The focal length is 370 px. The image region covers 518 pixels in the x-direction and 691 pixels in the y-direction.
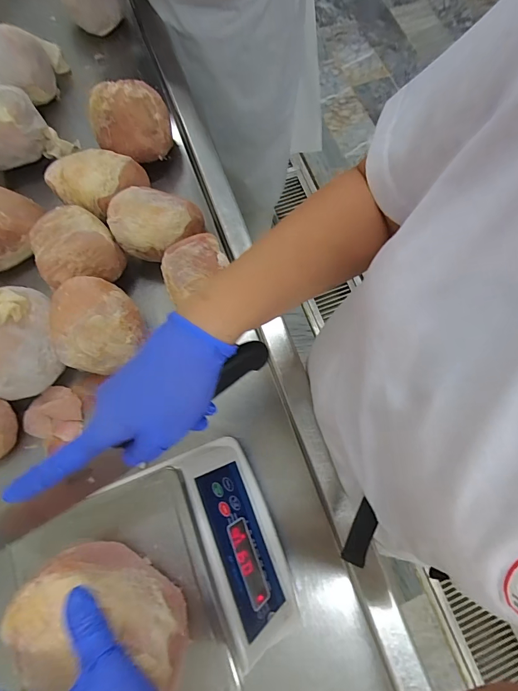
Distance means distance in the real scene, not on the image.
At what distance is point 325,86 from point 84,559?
2.045 meters

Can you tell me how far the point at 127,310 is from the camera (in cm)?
51.0

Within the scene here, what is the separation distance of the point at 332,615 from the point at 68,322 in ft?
1.638

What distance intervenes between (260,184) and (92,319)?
783mm

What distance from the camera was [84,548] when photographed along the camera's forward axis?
0.319 metres

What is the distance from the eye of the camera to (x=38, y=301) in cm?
53.0

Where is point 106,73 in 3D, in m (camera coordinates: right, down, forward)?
(-0.302, -0.541, 0.722)

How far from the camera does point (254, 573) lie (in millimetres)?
418

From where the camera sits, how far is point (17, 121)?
592 millimetres

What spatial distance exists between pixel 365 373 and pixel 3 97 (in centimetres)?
70.6

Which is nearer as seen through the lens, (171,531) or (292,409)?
(171,531)

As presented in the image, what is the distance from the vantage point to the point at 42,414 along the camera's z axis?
548 mm

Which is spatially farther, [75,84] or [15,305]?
[75,84]

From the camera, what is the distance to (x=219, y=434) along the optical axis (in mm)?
514

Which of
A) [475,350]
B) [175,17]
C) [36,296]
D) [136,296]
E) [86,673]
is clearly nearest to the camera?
[475,350]

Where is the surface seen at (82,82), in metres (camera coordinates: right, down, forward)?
(-0.340, -0.508, 0.704)

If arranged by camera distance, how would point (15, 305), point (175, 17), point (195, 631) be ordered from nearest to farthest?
1. point (195, 631)
2. point (15, 305)
3. point (175, 17)

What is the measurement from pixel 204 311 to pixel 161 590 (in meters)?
0.236

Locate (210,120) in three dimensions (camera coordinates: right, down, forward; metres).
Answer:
(-0.110, -0.519, 0.835)

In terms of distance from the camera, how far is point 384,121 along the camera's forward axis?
0.295m

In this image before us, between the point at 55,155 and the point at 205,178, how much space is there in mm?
296

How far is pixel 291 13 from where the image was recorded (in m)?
0.687

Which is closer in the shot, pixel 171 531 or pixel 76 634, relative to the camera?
pixel 76 634
